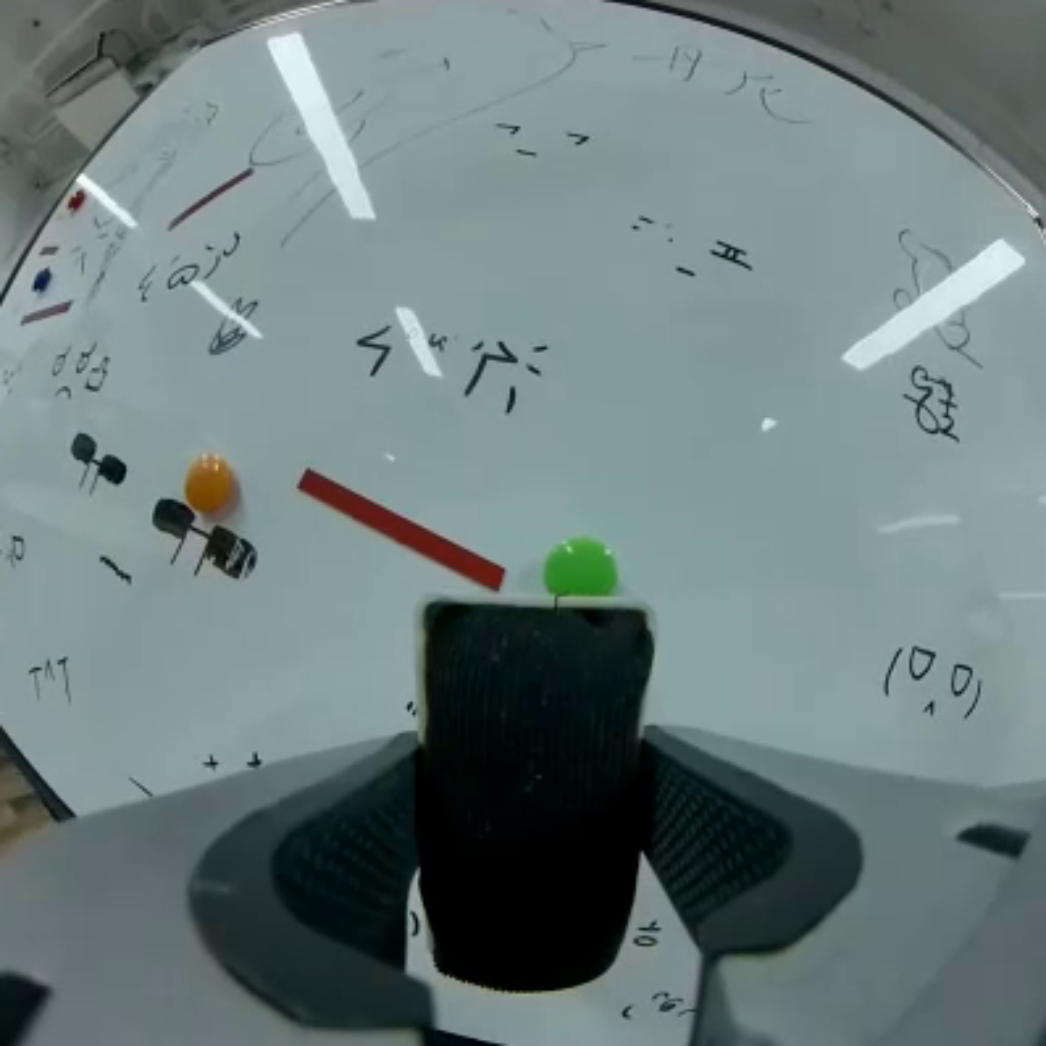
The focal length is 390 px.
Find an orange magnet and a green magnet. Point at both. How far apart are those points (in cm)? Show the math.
Orange magnet: pixel (208, 479), depth ≈ 16.7 cm
Green magnet: pixel (584, 568), depth ≈ 15.6 cm
Gap across the image ≈ 18.6 cm
Depth gap = 16.7 - 15.6 = 1.1 cm
Total distance = sqrt(gap across the image^2 + depth gap^2) = sqrt(18.6^2 + 1.1^2) = 18.6 cm
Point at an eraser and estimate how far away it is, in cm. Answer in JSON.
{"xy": [529, 687], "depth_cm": 7.9}
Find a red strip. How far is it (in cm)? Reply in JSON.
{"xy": [400, 524], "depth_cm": 17.0}
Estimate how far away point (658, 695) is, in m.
0.16
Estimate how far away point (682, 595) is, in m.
0.16
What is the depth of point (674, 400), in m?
0.17
